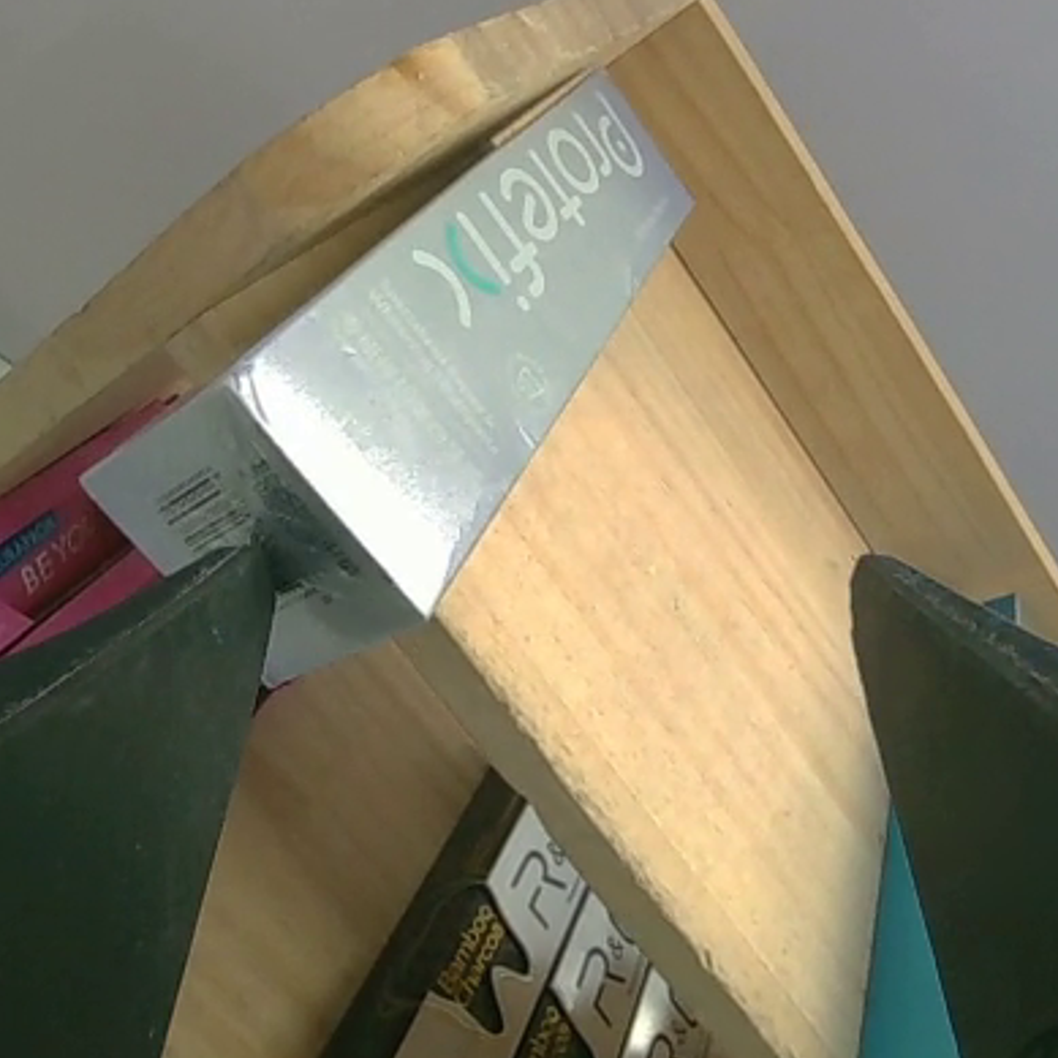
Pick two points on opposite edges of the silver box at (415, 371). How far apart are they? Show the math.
Actual span ≈ 4.2 cm
Endpoints: (339, 276), (509, 488)
Span in the image = √((509 − 339)² + (488 − 276)²) = 272 px
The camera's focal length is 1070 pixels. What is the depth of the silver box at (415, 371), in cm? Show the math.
Depth = focal length × actual span / span in the image = 1070 × 4.2 / 272 = 16.5 cm
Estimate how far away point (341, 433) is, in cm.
14.6
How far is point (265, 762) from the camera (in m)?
0.409
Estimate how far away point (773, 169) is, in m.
0.326
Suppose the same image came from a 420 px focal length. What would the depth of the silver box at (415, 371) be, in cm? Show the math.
Depth = focal length × actual span / span in the image = 420 × 4.2 / 272 = 6.5 cm
